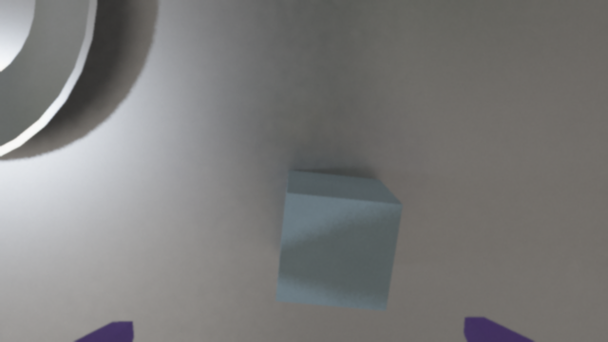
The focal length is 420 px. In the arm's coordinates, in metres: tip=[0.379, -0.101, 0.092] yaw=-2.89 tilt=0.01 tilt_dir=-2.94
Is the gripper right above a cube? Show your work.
Cube: pixel (337, 241)
Where the gripper would land: (298, 264)
Offset right in the picture ~ 0.017 m
Offset up in the picture ~ 0.009 m
Picture right, in the arm's axes = (cos(yaw), sin(yaw)) = (cos(-2.89), sin(-2.89)) = (-0.969, -0.249)
Picture up, in the arm's axes = (-sin(yaw), cos(yaw)) = (0.249, -0.969)
Move = offset right * picture right + offset up * picture up = 0.017 * (-0.969, -0.249) + 0.009 * (0.249, -0.969) = (-0.014, -0.013) m
Goal = tip + move = (0.379, -0.101) + (-0.014, -0.013) = (0.365, -0.114) m
Distance to move = sqrt((-0.014)**2 + (-0.013)**2) = 0.019 m
Lined up (within 0.02 m)? 0.019 < 0.02, so yes
